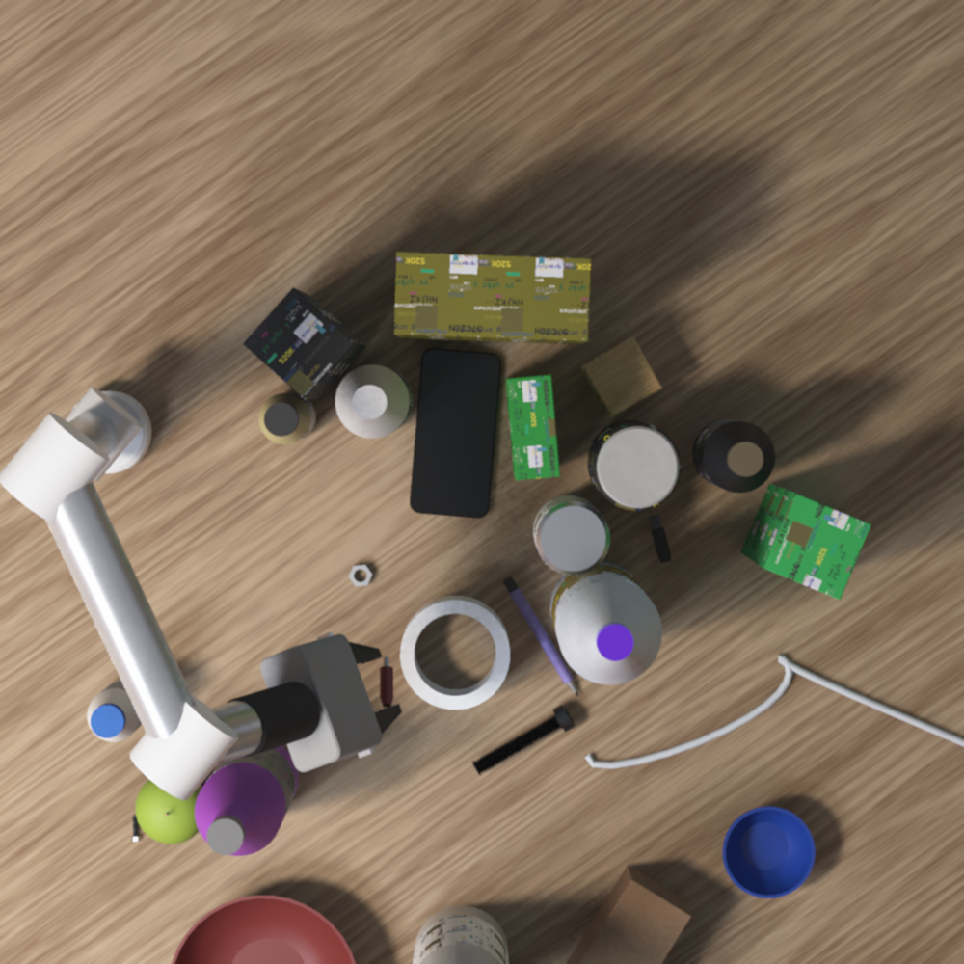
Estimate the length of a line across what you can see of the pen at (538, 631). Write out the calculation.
Actual size ≈ 12.8 cm
Opposite edges: (506, 578), (577, 695)
Size in the image = √((577 - 506)² + (695 - 578)²) = 137 px
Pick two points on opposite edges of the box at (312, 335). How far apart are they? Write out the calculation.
Actual size ≈ 6.8 cm
Opposite edges: (277, 374), (331, 314)
Size in the image = √((331 - 277)² + (374 - 314)²) = 81 px
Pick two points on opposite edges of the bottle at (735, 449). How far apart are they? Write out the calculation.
Actual size ≈ 6.1 cm
Opposite edges: (725, 489), (742, 422)
Size in the image = √((742 - 725)² + (489 - 422)²) = 69 px
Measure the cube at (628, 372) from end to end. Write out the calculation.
Actual size ≈ 5.4 cm
Opposite edges: (595, 392), (647, 362)
Size in the image = √((647 - 595)² + (392 - 362)²) = 60 px
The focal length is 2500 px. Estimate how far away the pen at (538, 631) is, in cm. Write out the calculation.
Depth = focal length × actual size / size in the image = 2500 × 12.8 / 137 = 233.6 cm
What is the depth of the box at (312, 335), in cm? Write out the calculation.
Depth = focal length × actual size / size in the image = 2500 × 6.8 / 81 = 209.9 cm
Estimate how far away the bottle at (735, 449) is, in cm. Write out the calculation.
Depth = focal length × actual size / size in the image = 2500 × 6.1 / 69 = 221.0 cm
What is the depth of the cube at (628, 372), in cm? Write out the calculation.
Depth = focal length × actual size / size in the image = 2500 × 5.4 / 60 = 225.0 cm
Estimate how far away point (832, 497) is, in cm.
233.2
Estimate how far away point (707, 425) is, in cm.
232.6
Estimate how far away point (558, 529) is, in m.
2.21
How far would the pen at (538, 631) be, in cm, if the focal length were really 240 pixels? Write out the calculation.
Depth = focal length × actual size / size in the image = 240 × 12.8 / 137 = 22.4 cm
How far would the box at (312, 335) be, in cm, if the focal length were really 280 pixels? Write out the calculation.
Depth = focal length × actual size / size in the image = 280 × 6.8 / 81 = 23.5 cm
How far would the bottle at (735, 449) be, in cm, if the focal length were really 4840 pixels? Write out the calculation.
Depth = focal length × actual size / size in the image = 4840 × 6.1 / 69 = 427.9 cm
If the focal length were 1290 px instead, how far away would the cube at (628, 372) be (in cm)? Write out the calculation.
Depth = focal length × actual size / size in the image = 1290 × 5.4 / 60 = 116.1 cm
